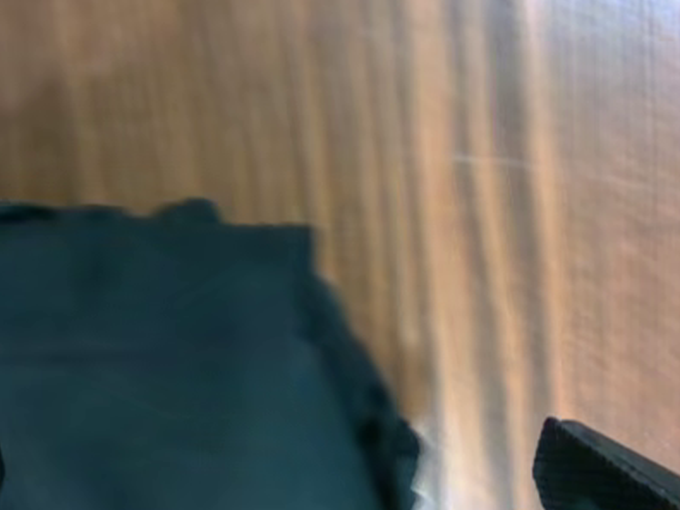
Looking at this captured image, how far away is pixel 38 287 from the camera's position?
0.13 metres

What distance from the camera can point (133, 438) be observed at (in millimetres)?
134

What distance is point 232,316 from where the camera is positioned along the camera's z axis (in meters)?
0.12

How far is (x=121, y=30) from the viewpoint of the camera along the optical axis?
170mm

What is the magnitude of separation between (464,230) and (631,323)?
0.06m

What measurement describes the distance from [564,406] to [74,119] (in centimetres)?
18.2

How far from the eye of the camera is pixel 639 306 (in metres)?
0.17

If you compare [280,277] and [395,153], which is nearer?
[280,277]

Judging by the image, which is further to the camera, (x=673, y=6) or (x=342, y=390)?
(x=673, y=6)

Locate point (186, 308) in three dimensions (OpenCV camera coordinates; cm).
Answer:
(-3.6, 1.2, 12.6)

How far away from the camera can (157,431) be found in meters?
0.13

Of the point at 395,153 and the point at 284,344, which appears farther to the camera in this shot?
the point at 395,153

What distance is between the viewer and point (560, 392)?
0.594ft

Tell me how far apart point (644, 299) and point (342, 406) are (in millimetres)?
103

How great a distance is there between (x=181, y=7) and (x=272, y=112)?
44mm

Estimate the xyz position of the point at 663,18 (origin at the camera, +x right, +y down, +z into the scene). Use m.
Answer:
(0.089, -0.066, 0.161)

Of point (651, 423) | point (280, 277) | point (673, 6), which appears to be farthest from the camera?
point (651, 423)

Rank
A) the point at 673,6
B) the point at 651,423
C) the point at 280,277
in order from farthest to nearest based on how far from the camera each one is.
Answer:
the point at 651,423, the point at 673,6, the point at 280,277

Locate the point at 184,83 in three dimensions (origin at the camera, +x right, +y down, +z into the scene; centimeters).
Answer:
(-5.0, -5.5, 17.2)

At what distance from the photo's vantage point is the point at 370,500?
0.14 m

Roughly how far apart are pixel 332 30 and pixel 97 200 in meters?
0.10

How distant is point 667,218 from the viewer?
0.17 metres

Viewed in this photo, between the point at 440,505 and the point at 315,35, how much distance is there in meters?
0.16
